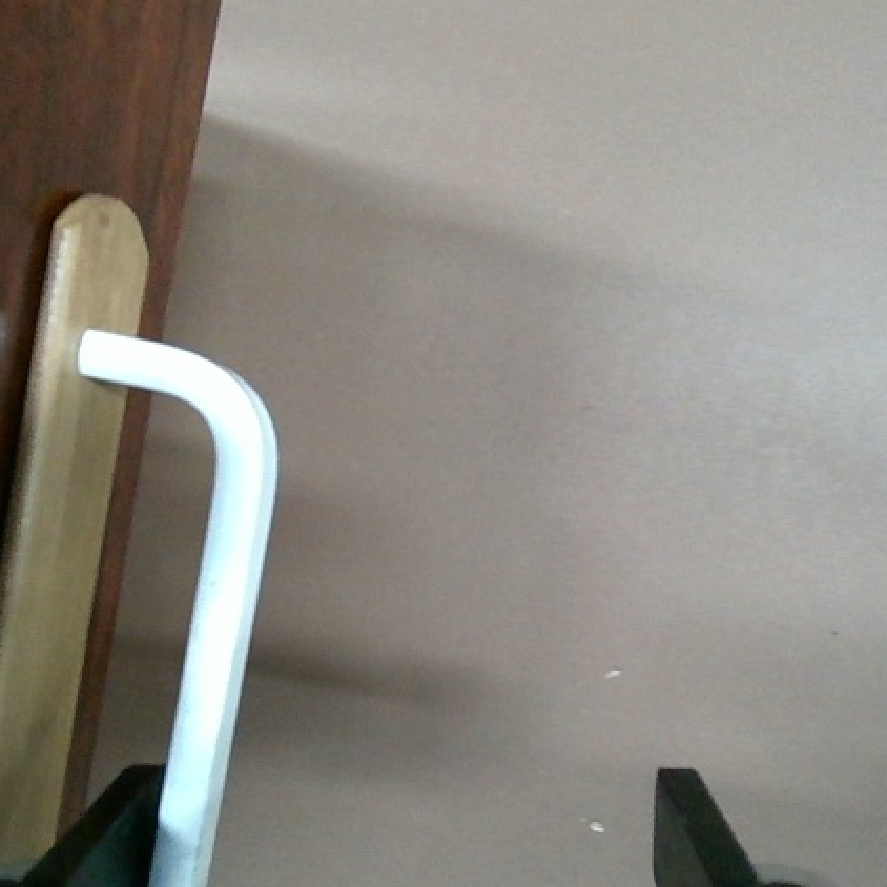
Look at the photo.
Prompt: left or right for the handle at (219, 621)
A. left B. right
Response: A

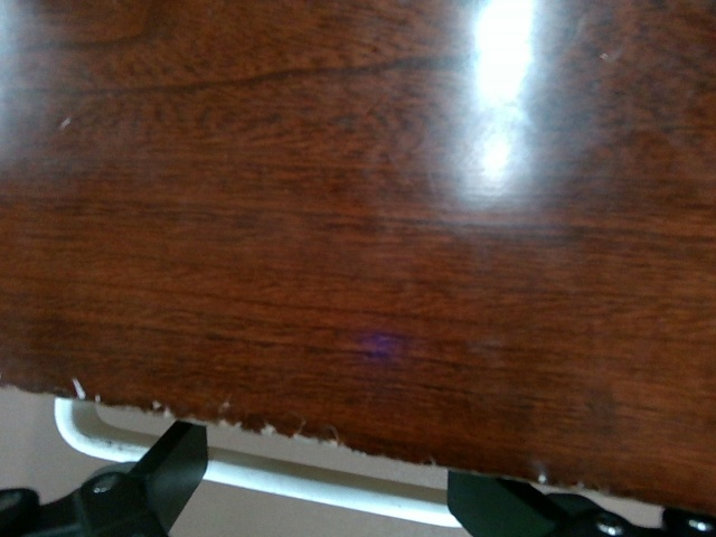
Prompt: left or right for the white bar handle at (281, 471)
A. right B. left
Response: B

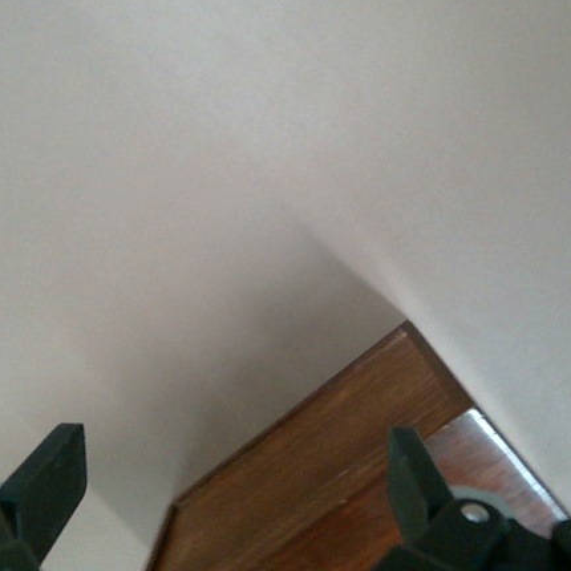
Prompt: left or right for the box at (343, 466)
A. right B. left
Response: A

